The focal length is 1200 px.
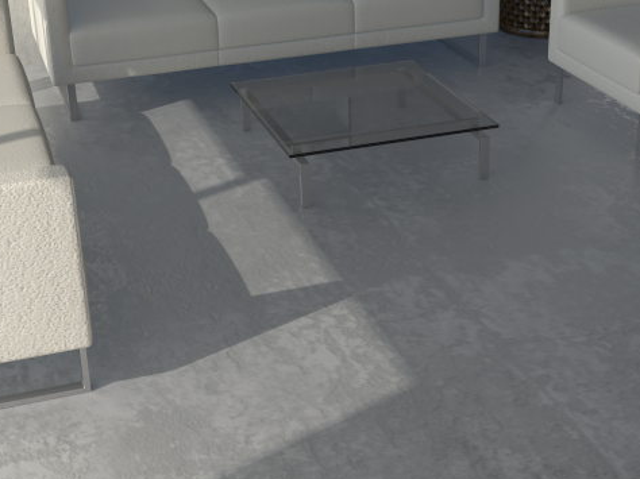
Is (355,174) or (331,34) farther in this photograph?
(331,34)

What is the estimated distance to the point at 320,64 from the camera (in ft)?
17.2

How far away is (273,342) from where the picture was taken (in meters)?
3.12

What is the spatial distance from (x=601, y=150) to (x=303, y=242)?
1.26m

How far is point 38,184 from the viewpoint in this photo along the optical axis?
103 inches

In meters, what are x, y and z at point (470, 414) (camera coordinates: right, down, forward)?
(0.35, 0.41, 2.80)

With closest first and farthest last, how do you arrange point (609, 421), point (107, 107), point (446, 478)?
point (446, 478)
point (609, 421)
point (107, 107)

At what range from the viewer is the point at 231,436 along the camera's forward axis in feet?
9.03

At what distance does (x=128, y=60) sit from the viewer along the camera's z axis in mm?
4609

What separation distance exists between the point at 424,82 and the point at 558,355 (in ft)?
5.32

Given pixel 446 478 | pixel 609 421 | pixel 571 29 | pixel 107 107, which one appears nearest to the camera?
pixel 446 478

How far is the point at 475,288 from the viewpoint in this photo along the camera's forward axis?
336 cm

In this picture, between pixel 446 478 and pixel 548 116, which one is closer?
pixel 446 478

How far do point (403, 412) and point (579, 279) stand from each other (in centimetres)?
83

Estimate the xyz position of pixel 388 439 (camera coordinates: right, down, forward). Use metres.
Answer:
(0.15, 0.45, 2.73)

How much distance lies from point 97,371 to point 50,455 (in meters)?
0.35

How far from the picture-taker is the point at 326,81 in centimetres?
443

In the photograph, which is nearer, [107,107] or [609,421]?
[609,421]

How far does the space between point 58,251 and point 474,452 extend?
3.39ft

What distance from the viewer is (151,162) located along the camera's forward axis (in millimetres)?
4258

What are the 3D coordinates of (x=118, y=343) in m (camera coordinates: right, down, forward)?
(-0.53, 0.27, 3.14)

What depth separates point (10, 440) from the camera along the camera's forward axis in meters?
2.76

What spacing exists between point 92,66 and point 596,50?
189 centimetres
